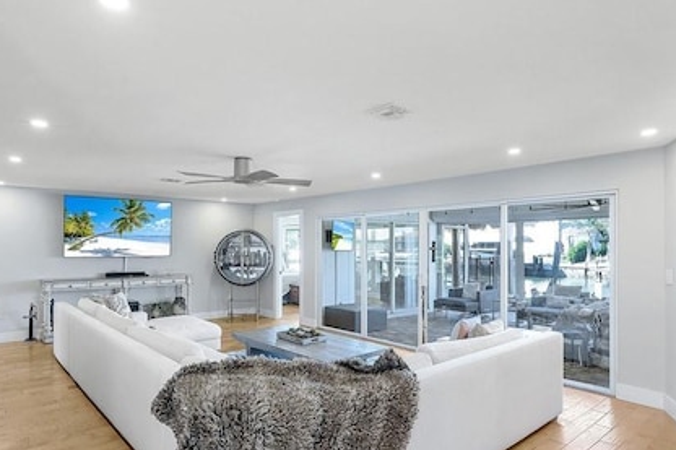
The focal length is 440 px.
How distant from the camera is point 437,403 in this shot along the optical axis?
91.0 inches

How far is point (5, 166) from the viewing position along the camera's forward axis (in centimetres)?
463

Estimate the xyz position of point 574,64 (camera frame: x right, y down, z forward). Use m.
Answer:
(1.14, -0.77, 2.27)

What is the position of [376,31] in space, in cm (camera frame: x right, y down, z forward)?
(15, -79, 189)

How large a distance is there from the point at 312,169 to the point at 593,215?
9.41 feet

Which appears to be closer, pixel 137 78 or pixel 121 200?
pixel 137 78

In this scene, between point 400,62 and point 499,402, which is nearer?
point 400,62

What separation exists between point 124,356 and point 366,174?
11.1 feet

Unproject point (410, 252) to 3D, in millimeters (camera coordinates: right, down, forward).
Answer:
(982, 398, 6190)

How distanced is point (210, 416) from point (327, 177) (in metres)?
4.11

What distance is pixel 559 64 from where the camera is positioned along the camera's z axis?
2.26 metres

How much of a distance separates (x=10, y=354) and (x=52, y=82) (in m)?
4.42

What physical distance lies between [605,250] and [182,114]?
158 inches

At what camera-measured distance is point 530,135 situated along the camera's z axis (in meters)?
3.58

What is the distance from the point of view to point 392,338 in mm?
6271

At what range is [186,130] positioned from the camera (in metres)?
3.32

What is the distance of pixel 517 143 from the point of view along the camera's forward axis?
384 cm

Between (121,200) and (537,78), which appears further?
(121,200)

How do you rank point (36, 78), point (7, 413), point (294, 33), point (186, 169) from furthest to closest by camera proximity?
point (186, 169)
point (7, 413)
point (36, 78)
point (294, 33)

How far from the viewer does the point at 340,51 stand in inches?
81.3

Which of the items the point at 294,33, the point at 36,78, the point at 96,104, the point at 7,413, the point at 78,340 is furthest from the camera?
the point at 78,340

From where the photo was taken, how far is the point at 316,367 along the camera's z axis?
7.02 ft

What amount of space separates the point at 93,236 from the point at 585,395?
681 cm
